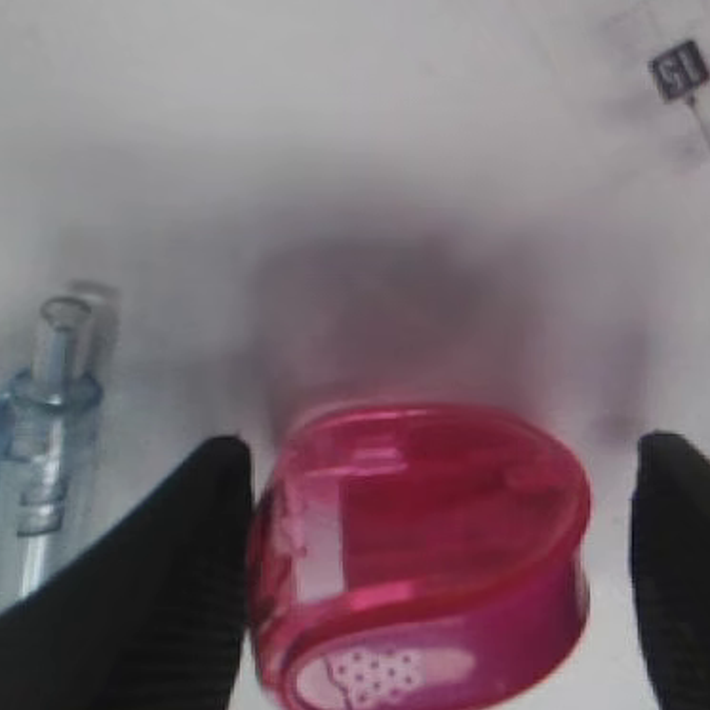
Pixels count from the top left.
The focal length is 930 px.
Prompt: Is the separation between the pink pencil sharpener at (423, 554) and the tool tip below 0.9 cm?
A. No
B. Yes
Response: A.

